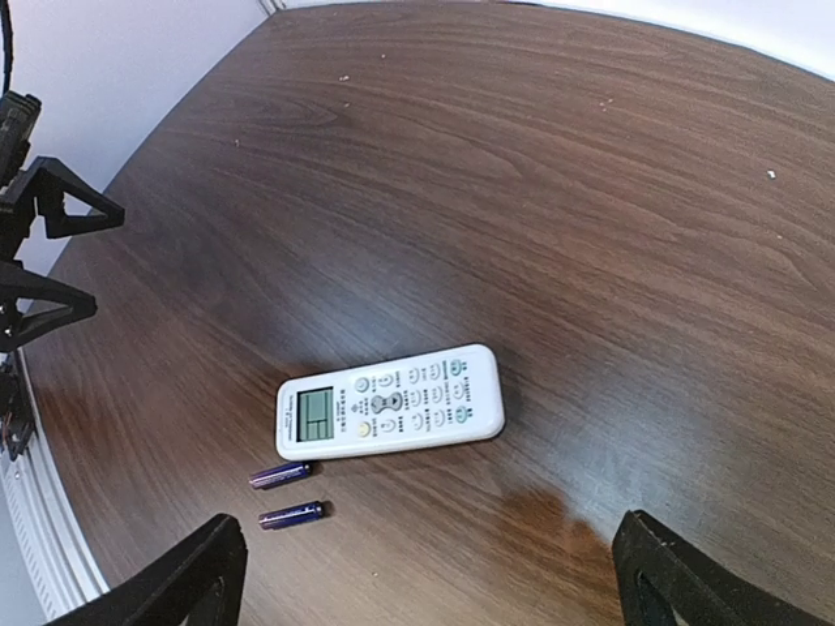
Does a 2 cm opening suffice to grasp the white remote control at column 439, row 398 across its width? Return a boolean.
False
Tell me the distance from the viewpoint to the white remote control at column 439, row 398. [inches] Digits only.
8.7
